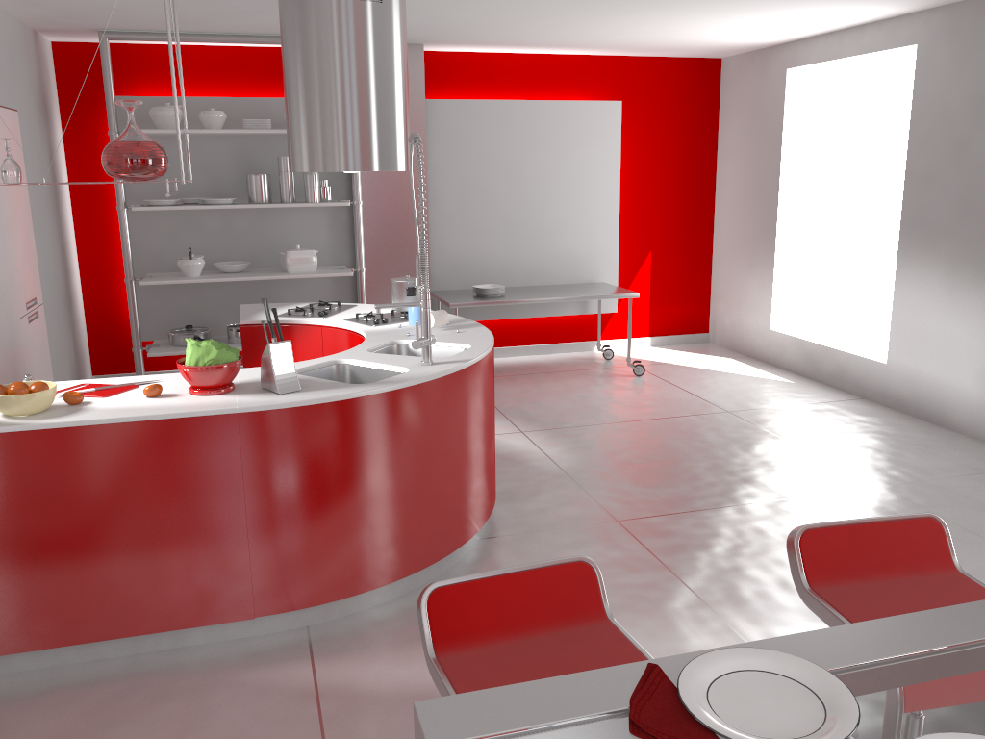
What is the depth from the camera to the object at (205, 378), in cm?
310.3
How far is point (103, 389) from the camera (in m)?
3.153
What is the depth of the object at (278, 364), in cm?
309.8
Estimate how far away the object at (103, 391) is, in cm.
312.8
